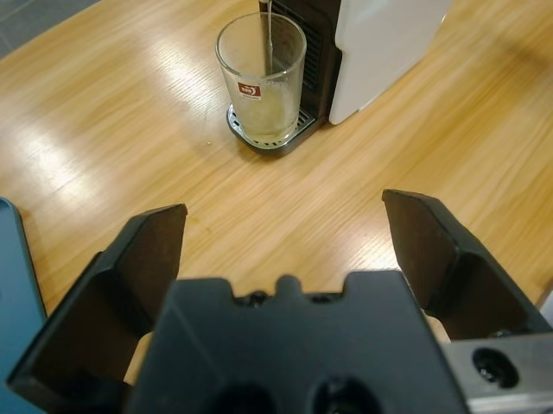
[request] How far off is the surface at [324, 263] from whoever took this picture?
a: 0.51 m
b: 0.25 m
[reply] b
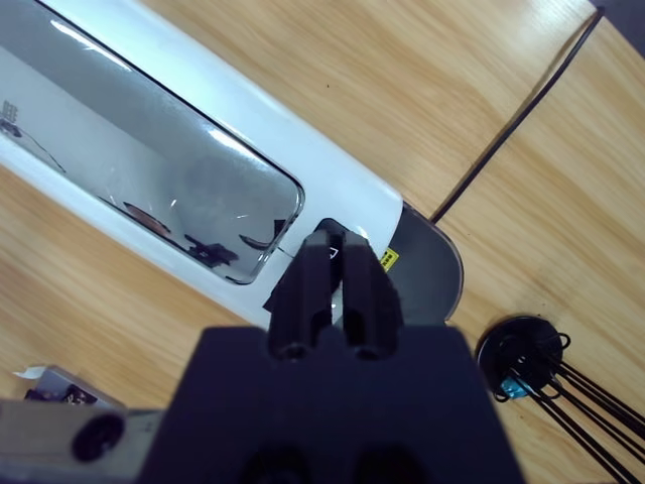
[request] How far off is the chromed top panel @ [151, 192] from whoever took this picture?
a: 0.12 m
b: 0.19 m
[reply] a
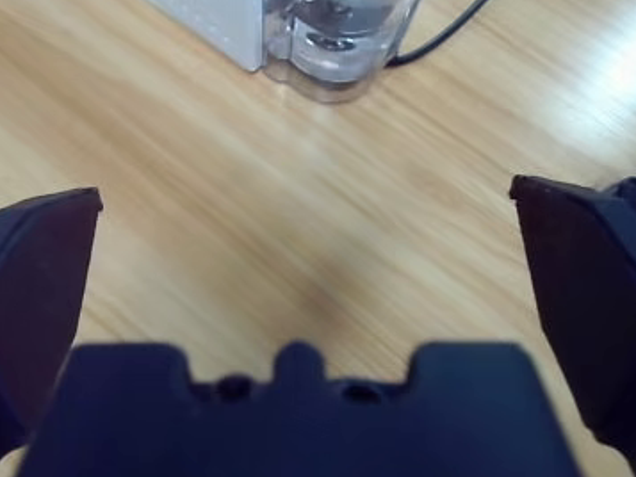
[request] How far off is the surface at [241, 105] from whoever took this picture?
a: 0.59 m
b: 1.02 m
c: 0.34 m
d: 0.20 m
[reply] c
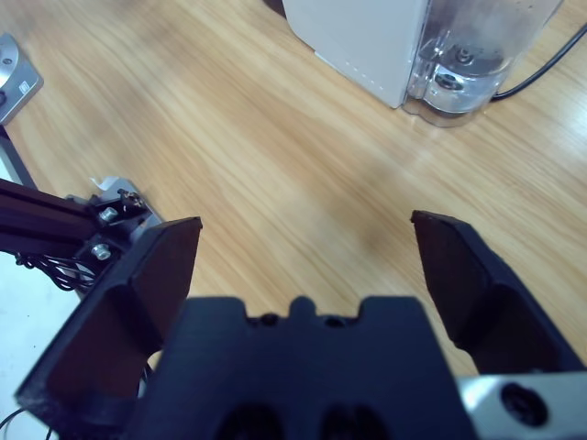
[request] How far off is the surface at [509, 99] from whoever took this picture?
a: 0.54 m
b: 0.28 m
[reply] b
